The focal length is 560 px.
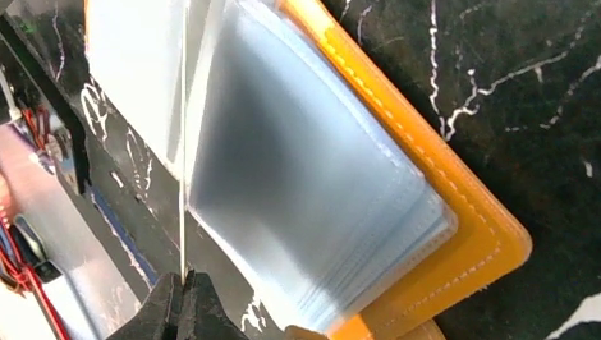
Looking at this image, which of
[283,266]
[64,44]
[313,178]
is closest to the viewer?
[313,178]

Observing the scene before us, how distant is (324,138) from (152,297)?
0.167 ft

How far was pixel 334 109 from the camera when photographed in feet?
0.395

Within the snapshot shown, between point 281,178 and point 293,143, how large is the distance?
1.2 centimetres

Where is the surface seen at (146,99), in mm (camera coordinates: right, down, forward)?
(-54, -25, 190)

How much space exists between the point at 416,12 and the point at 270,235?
0.077 metres

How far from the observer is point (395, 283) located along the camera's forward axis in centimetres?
13.0

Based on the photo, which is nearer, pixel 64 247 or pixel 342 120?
pixel 342 120

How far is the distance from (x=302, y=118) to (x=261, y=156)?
0.074 feet

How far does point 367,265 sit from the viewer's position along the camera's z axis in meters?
0.133

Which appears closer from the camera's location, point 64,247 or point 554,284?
point 554,284

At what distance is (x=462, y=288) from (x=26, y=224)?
0.684 metres

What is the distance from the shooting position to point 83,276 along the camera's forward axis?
51.5 centimetres

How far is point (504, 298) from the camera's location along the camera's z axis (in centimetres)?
11.7

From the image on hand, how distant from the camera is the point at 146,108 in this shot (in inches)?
7.57

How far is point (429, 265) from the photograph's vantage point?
0.121 metres

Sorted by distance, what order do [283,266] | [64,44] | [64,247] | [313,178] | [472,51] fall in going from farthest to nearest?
[64,247] > [64,44] > [283,266] > [313,178] > [472,51]

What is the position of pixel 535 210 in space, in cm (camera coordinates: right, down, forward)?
(4.0, 0.7, 10.4)

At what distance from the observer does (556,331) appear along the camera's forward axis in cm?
11.0

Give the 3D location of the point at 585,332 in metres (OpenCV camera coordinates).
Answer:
(0.050, 0.030, 0.106)

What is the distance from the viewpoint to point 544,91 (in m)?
0.094

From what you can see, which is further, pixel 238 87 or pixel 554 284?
pixel 238 87
